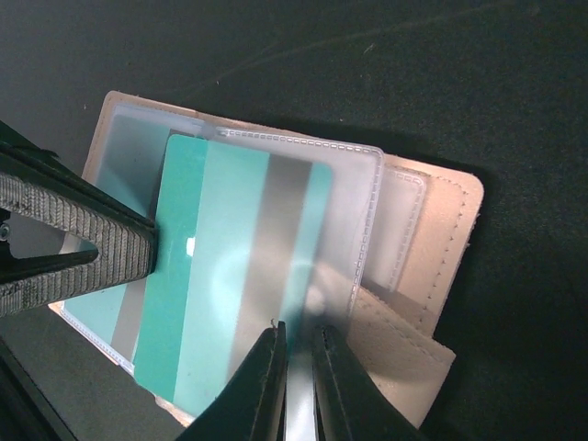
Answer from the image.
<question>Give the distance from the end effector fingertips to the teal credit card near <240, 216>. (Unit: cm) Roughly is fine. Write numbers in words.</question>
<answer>Four centimetres</answer>
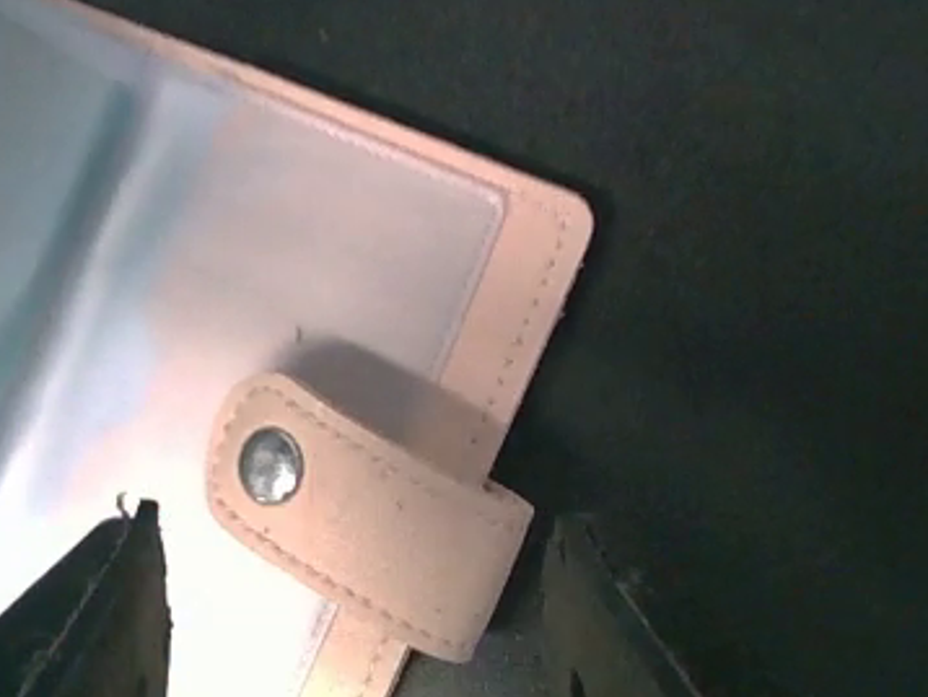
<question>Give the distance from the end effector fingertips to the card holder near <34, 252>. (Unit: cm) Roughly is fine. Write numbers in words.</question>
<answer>Nine centimetres</answer>
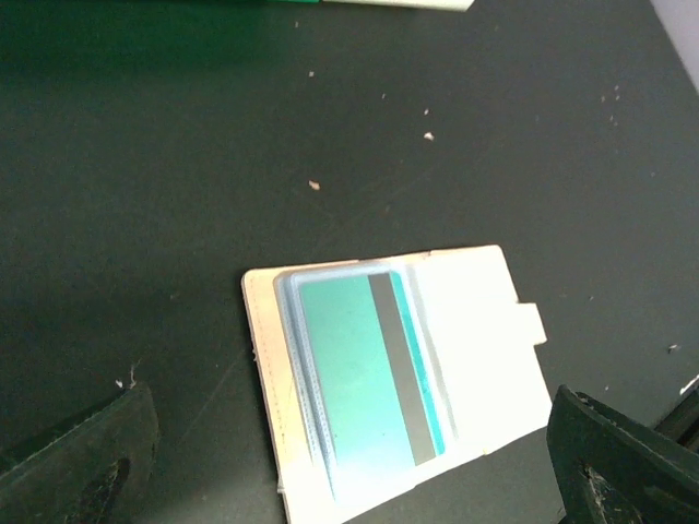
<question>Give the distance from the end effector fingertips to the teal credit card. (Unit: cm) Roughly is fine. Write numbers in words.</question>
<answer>Nine centimetres</answer>
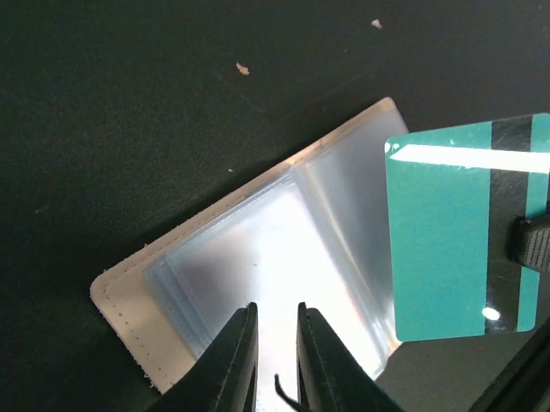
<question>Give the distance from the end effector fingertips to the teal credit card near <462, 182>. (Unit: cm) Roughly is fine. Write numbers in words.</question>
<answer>Eight centimetres</answer>
